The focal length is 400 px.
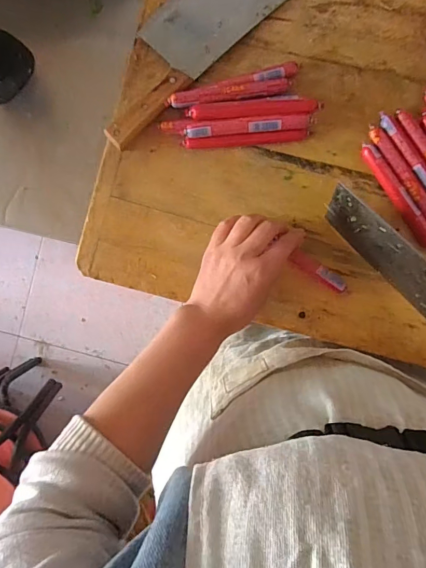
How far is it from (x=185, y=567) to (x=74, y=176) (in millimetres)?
459

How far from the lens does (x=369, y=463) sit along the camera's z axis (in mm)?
206

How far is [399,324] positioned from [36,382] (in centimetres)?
124.1

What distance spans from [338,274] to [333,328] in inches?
2.35

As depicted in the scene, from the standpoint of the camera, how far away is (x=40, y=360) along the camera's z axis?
4.501 feet

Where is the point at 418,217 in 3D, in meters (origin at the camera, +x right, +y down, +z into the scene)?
(0.222, -0.072, 0.433)

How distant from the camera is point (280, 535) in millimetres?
172

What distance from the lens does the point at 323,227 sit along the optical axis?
455mm

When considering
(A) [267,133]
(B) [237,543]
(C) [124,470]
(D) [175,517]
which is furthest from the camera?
(A) [267,133]

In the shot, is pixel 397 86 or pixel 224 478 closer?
pixel 224 478

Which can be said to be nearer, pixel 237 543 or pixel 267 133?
pixel 237 543

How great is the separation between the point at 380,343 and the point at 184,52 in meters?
0.400

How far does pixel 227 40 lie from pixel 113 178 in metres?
0.207

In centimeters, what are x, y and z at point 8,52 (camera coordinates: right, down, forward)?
(-27.7, -31.4, 52.7)

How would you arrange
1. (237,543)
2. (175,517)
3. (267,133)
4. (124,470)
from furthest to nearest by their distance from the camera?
(267,133) → (124,470) → (175,517) → (237,543)

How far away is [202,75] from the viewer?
1.489 feet

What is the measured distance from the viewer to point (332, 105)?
0.453 metres

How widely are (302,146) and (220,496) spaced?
0.375 meters

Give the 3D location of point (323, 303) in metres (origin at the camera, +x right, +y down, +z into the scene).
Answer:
(0.122, 0.020, 0.451)

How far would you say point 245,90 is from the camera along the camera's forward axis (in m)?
0.434

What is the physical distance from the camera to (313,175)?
457 millimetres

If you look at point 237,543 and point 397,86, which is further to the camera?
point 397,86

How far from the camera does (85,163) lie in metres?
0.514
